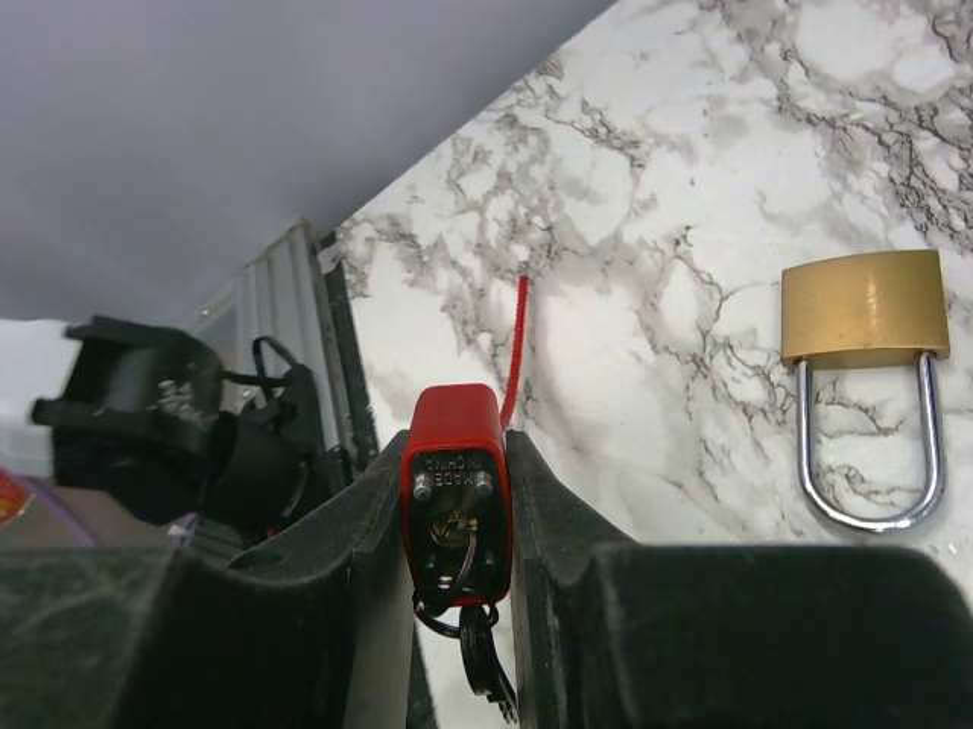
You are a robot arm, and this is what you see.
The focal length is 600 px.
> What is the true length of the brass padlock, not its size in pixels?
11.0 cm
